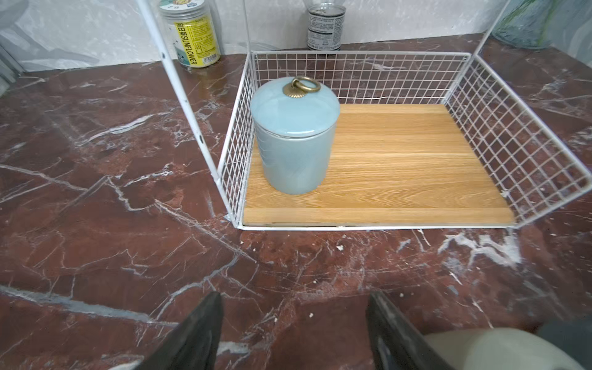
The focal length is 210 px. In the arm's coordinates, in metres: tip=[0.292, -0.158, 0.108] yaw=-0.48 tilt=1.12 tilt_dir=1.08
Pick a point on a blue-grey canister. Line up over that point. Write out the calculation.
Blue-grey canister: at (294, 105)
Where the gripper would land: (293, 324)
Gap right in the image ≈ 0.000 m
Gap up in the image ≈ 0.138 m
Image right, in the arm's axes = (cos(yaw), sin(yaw)) = (cos(-0.48), sin(-0.48)) = (0.887, -0.462)
Image up, in the arm's axes = (-sin(yaw), cos(yaw)) = (0.462, 0.887)
Move = gap right · image right + gap up · image up = 0.000 · (0.887, -0.462) + 0.138 · (0.462, 0.887) = (0.064, 0.122) m
New position = tip + move = (0.292, -0.158) + (0.064, 0.122) = (0.356, -0.036) m
Length of the move = √(0.064² + 0.122²) = 0.138 m
Lined up already (within 0.02 m)? 0.138 ≥ 0.02, so no
